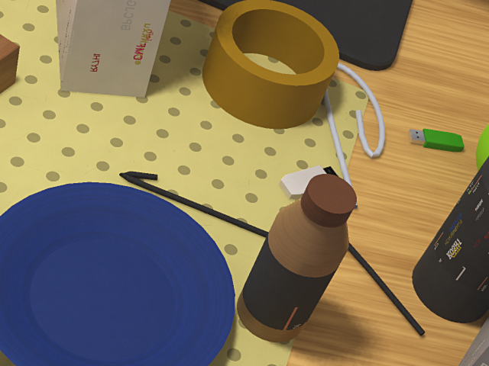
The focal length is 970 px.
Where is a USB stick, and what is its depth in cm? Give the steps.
Pixel: (437, 139)
Opposite edges: (409, 135), (463, 144)
Span in pixels = √((463 - 409)² + (144 - 135)²) = 55 px
True span ≈ 4.8 cm
Depth = focal length × true span / span in pixels = 970 × 4.8 / 55 = 84.7 cm
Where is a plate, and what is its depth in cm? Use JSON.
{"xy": [110, 280], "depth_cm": 62.4}
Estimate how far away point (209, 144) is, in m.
0.736
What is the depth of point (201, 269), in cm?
63.7
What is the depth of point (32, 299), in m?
0.600
